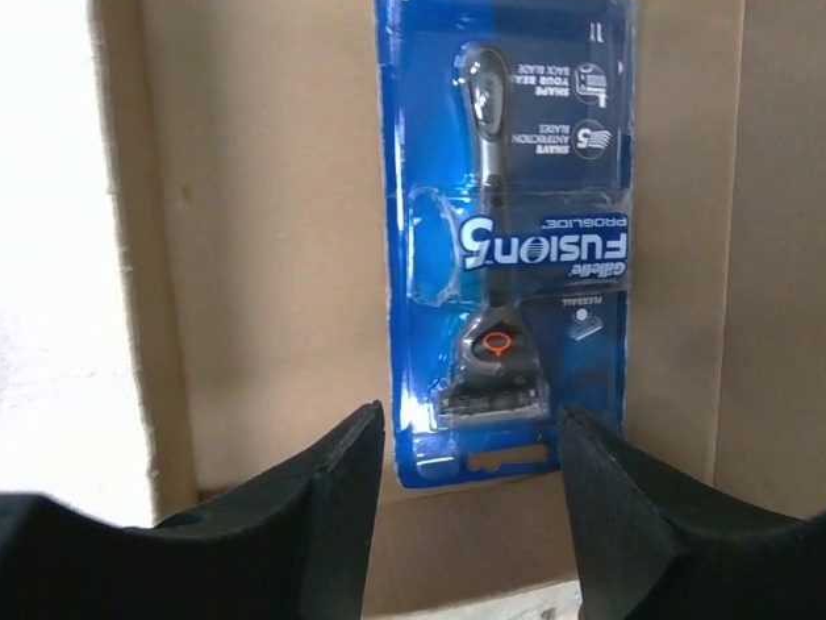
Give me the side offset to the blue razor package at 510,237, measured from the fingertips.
Right by 1.3 cm

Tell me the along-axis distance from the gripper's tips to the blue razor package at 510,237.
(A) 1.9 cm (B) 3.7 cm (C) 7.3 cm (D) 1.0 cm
(C)

